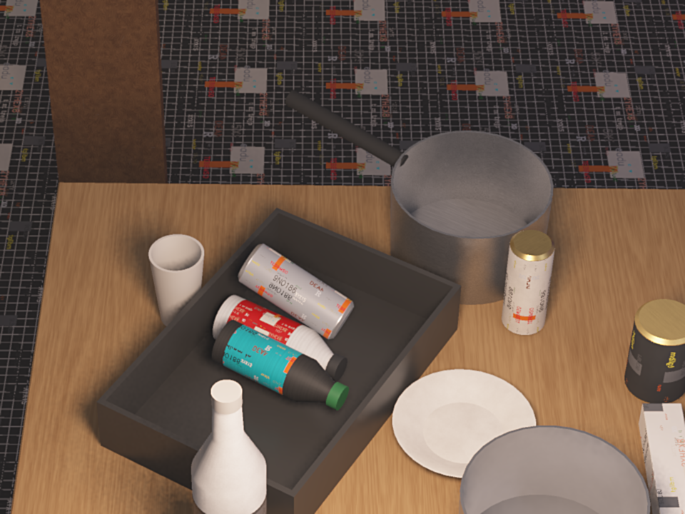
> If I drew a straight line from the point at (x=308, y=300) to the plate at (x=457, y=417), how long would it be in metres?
0.22 metres.
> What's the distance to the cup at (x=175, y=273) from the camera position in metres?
2.32 metres.
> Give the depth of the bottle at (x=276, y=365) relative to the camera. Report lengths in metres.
2.26 metres.
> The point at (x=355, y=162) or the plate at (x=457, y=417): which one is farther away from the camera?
The point at (x=355, y=162).
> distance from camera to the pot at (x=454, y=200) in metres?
2.57 metres.
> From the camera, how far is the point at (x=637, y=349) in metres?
2.28 metres.
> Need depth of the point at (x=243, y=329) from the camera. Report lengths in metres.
2.29 metres.
